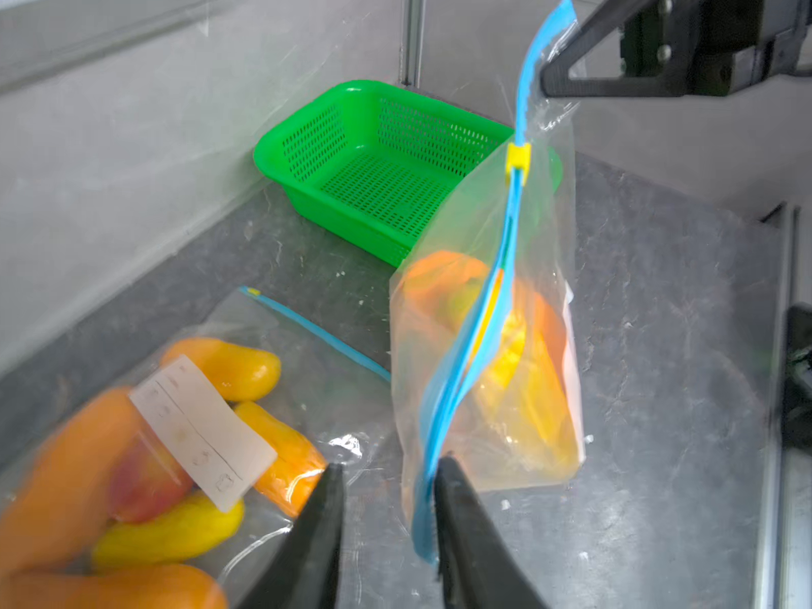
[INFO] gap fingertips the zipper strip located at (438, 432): 0.024 metres
